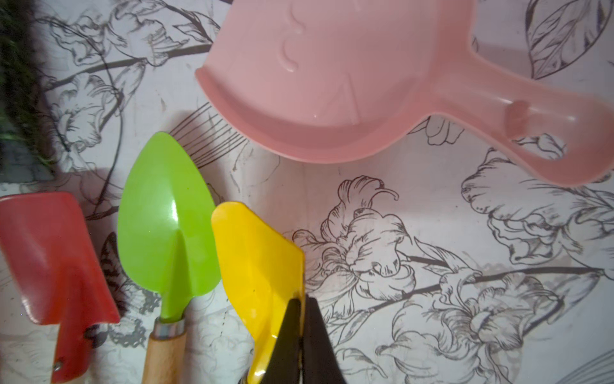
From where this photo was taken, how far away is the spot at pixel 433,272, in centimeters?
14.0cm
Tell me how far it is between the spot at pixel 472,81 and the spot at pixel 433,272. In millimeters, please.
106mm
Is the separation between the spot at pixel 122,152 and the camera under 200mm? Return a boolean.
True
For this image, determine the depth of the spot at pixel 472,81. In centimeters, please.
10.7cm
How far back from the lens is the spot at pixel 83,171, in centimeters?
14.9cm
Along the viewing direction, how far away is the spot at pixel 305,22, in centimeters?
13.2cm
